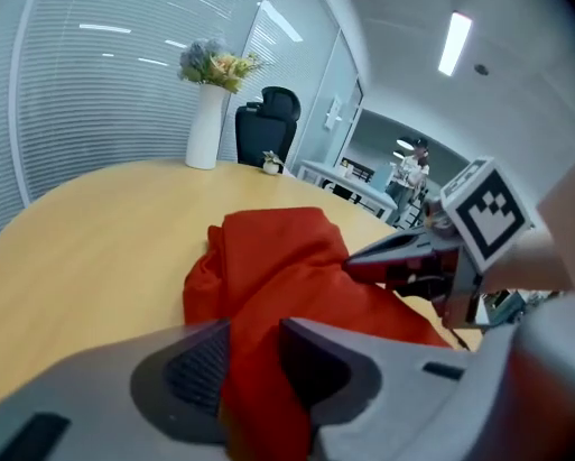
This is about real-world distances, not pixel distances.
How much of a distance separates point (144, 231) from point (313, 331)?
0.210 meters

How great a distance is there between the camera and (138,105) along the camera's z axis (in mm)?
474

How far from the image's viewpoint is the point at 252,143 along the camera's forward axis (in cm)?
93.4

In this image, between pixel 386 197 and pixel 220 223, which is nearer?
pixel 220 223

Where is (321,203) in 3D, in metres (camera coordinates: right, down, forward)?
(0.106, -0.084, 0.529)

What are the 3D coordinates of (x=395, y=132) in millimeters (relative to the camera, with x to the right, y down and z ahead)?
(2282, -1990, 3047)

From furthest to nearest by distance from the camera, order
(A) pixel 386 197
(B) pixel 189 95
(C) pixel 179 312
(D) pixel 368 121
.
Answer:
1. (D) pixel 368 121
2. (A) pixel 386 197
3. (B) pixel 189 95
4. (C) pixel 179 312

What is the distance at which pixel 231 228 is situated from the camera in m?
0.155

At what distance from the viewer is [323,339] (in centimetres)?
7.8

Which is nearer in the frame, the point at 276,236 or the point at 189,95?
the point at 276,236

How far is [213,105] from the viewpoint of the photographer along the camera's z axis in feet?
1.220

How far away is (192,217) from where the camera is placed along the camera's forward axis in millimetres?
224

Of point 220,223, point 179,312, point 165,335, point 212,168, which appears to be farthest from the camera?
point 212,168

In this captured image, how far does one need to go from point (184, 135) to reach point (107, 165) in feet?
1.448

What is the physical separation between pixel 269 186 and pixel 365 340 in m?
0.469

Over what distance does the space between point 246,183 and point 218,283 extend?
1.216 feet

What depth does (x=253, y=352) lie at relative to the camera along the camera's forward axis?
0.337ft

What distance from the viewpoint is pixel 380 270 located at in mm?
170

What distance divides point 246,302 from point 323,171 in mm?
1620

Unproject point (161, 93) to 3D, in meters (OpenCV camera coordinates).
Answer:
(-0.559, -0.666, 0.533)

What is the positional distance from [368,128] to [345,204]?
3.630 meters

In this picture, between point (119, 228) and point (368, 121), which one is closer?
point (119, 228)

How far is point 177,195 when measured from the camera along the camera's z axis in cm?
26.3
